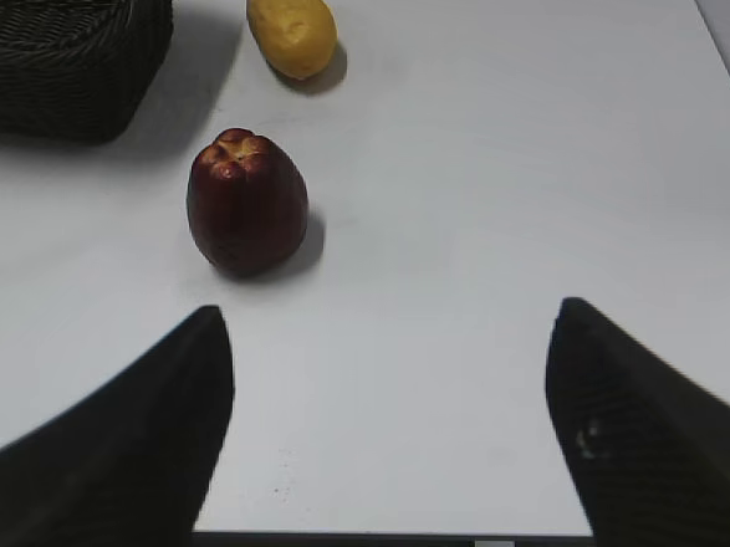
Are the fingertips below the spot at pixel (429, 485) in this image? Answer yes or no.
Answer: No.
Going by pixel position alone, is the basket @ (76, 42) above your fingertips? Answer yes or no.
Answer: Yes.
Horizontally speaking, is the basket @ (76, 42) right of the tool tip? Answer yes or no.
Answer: No.
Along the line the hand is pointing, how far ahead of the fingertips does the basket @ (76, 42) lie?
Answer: About 26.6 centimetres.
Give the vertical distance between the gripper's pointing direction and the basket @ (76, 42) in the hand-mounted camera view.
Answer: Up 2.3 centimetres.
